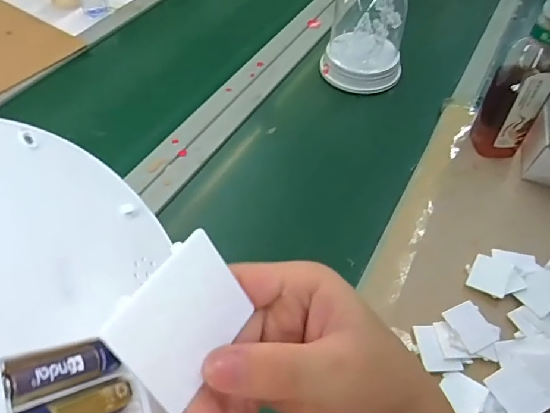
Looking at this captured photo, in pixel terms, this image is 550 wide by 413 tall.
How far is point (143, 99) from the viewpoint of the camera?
2.710 ft

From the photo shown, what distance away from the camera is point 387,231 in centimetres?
62.8

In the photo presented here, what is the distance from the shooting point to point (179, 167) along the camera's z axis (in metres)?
0.712

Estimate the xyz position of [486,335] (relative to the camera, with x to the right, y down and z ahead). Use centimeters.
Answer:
(24.6, 15.1, 50.7)

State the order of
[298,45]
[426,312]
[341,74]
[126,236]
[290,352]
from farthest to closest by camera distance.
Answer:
[298,45]
[341,74]
[426,312]
[126,236]
[290,352]

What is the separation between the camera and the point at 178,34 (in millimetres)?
1005

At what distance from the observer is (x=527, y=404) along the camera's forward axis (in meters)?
0.452

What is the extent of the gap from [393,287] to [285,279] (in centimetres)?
38.2

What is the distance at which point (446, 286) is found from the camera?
1.828ft

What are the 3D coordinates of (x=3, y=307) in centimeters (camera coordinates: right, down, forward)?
(-8.6, 3.2, 14.5)

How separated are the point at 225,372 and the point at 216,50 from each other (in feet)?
2.833

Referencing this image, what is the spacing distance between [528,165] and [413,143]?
468 mm

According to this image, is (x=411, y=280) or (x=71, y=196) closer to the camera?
(x=71, y=196)

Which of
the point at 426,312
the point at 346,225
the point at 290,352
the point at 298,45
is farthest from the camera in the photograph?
the point at 298,45

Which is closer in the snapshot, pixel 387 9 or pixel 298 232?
pixel 298 232

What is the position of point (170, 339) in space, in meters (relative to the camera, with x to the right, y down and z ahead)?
(-0.039, 0.050, 0.167)

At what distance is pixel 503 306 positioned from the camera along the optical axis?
54.0 centimetres

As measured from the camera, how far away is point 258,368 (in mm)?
174

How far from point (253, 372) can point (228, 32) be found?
93.0 centimetres

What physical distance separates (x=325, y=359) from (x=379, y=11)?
78.5 cm

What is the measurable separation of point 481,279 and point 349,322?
43.0 cm

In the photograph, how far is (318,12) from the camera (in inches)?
40.25

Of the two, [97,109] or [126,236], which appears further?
[97,109]
